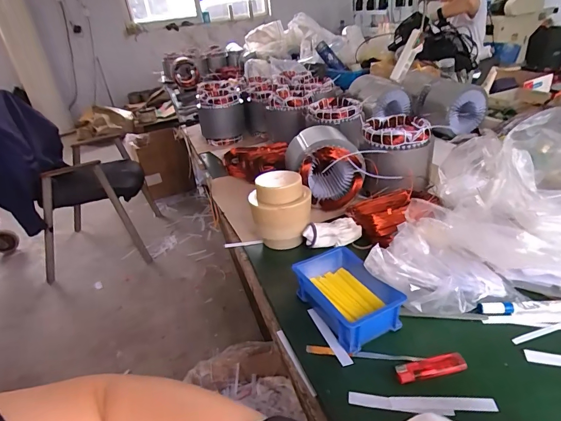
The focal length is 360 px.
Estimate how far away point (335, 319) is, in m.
0.50
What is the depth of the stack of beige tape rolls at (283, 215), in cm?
68.1
